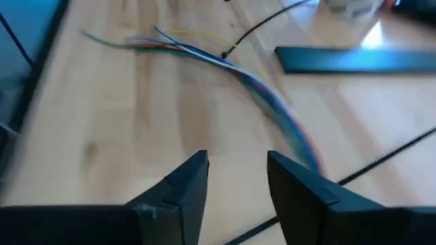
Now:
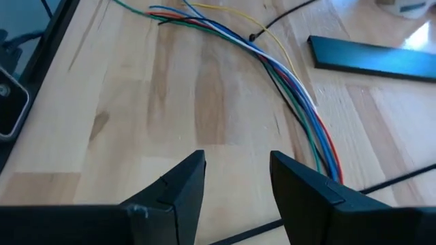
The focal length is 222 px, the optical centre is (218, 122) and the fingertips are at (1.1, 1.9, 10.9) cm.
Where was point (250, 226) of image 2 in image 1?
[244, 229]
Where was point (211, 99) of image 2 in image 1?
[194, 116]
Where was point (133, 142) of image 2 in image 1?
[124, 168]
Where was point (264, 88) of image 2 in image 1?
[242, 100]
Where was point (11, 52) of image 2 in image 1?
out of view
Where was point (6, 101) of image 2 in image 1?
out of view
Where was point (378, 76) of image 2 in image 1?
[343, 75]
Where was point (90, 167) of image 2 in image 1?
[85, 197]
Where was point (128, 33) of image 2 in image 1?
[107, 66]
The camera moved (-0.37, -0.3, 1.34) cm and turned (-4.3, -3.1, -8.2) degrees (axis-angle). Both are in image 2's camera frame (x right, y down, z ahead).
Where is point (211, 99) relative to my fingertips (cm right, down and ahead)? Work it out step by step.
In image 1: (194, 116)
Lens distortion: small
With the camera's turn undone = (194, 116) rotated by (4.3, 3.1, 8.2) degrees = (208, 97)
Shift in x = 208 - 211 = -3 px, too small to triangulate
Depth by eye ≈ 22.1 cm
Right of the camera = (x - centre x) × depth / focal length = (211 - 218) × 22.1 / 222 = -0.7 cm
Down from the camera = (y - centre y) × depth / focal length = (99 - 122) × 22.1 / 222 = -2.3 cm
Offset = (right, down, depth) - fingertips = (-0.7, -2.3, 22.1) - (1.1, 1.9, 10.9) = (-1.8, -4.2, 11.2) cm
If I closed now, would that point be between the fingertips? no
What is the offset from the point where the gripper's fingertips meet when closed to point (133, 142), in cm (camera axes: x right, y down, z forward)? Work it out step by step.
In image 1: (124, 168)
Lens distortion: small
With the camera's turn undone = (124, 168) rotated by (4.3, 3.1, 8.2) degrees = (134, 138)
Shift in y = 138 - 142 = -4 px, too small to triangulate
Depth by eye ≈ 18.6 cm
Right of the camera = (x - centre x) × depth / focal length = (133 - 218) × 18.6 / 222 = -7.1 cm
Down from the camera = (y - centre y) × depth / focal length = (142 - 122) × 18.6 / 222 = 1.7 cm
Offset = (right, down, depth) - fingertips = (-7.1, 1.7, 18.6) - (1.1, 1.9, 10.9) = (-8.2, -0.2, 7.7) cm
If I closed now, would that point be between the fingertips? no
